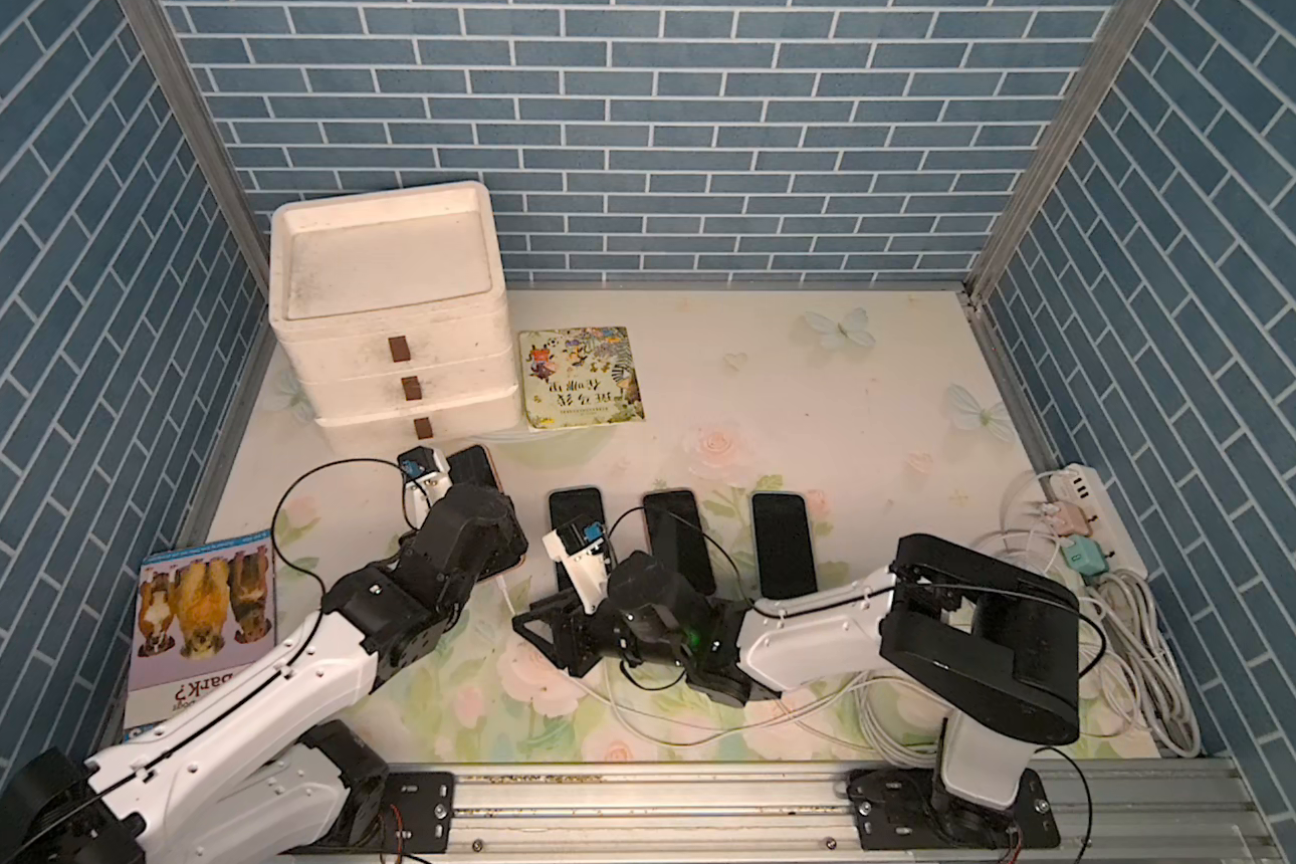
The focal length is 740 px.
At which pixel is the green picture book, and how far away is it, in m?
(581, 376), 1.114 m
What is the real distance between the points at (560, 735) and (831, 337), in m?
0.710
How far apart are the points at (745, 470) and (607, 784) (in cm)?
42.2
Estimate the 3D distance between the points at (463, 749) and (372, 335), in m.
0.469
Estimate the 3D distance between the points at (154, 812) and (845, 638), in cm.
45.0
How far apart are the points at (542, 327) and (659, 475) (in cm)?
30.8
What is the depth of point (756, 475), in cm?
101.0
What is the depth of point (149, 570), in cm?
90.5
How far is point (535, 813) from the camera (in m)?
0.764
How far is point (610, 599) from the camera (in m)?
0.667
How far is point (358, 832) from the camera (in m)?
0.667
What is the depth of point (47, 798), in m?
0.410
